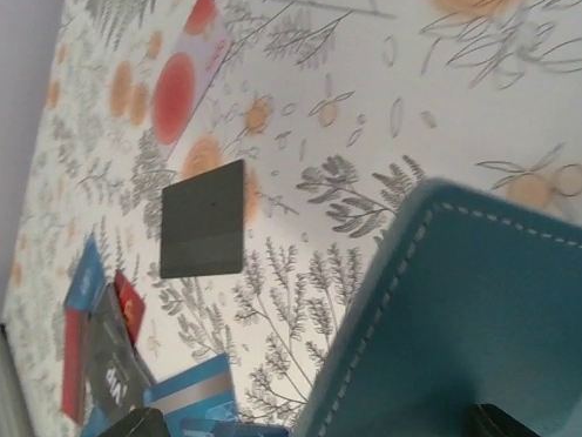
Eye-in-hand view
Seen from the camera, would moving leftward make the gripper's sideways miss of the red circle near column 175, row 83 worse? no
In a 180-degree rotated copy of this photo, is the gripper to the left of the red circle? yes
